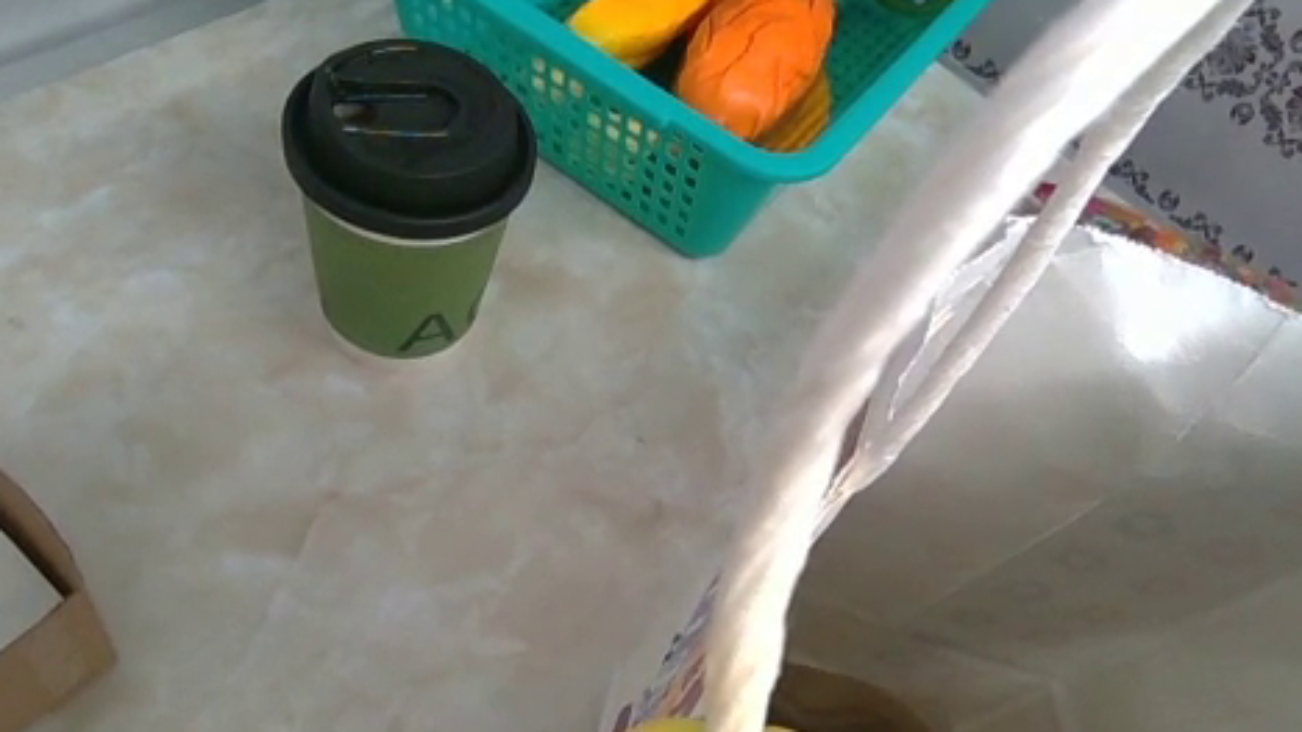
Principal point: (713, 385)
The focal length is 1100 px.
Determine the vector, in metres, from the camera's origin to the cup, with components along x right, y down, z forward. (-0.105, -0.084, 0.375)
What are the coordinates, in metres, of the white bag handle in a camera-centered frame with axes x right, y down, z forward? (0.018, -0.014, 0.051)
